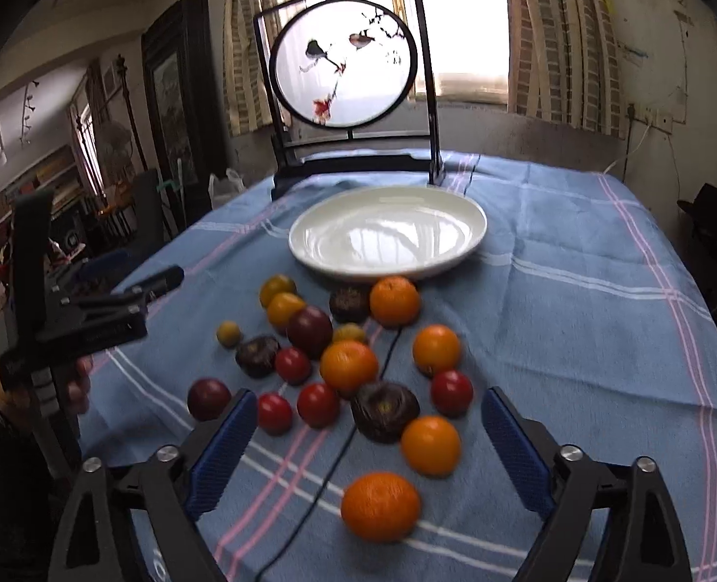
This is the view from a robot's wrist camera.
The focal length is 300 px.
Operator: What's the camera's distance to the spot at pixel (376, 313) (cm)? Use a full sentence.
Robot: The camera sees the spot at pixel (376, 313) at a depth of 27.0 cm.
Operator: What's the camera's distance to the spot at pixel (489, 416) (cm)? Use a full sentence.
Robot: The camera sees the spot at pixel (489, 416) at a depth of 9.9 cm.
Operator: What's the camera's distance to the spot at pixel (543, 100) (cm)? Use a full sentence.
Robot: The camera sees the spot at pixel (543, 100) at a depth of 69.7 cm.
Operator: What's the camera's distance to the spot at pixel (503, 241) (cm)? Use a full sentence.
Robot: The camera sees the spot at pixel (503, 241) at a depth of 36.4 cm.
